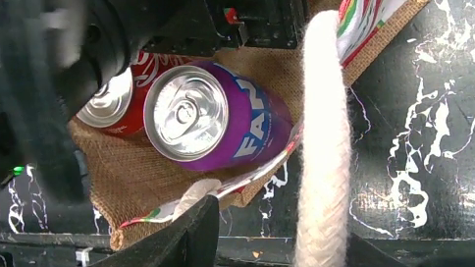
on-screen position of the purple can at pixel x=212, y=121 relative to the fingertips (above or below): Above.
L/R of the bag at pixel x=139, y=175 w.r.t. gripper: Left.
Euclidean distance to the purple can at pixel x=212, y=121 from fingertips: 7.7 centimeters.
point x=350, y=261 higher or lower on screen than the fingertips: Lower.
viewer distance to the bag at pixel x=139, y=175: 24.0 centimeters.
